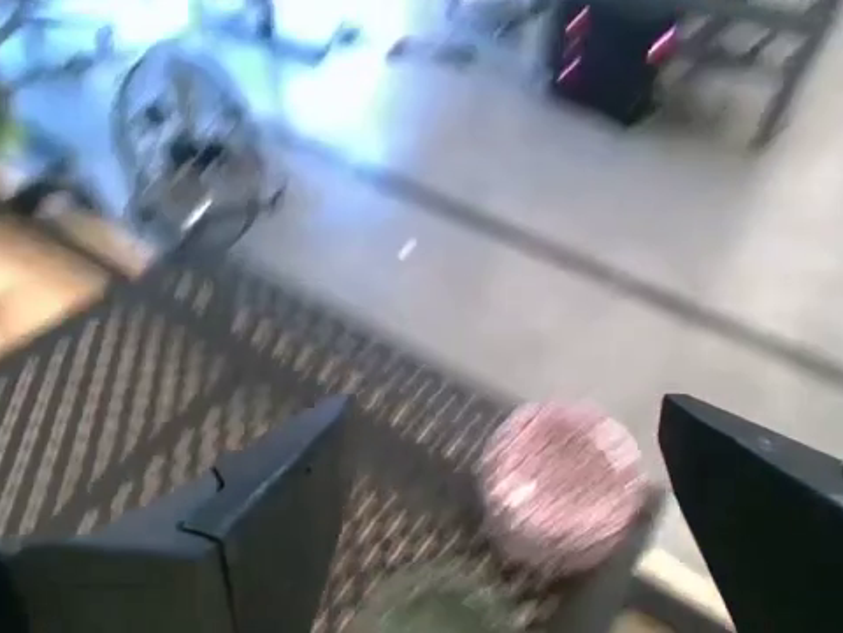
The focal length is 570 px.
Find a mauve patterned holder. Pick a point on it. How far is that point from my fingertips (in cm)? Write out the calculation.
Where the fingertips would meet: pixel (518, 416), depth ≈ 10.9 cm
Mauve patterned holder: pixel (562, 480), depth ≈ 21.7 cm
Forward = object depth − fingertip depth = 21.7 − 10.9 = 10.8 cm
Right of the fingertips ≈ 2.7 cm
Down from the fingertips ≈ 4.3 cm
Distance = √(forward² + right² + down²) = √(10.8² + 2.7² + 4.3²) = 11.9 cm
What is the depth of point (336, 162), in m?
2.396
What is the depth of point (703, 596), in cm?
34.2
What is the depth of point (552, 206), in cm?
226.2
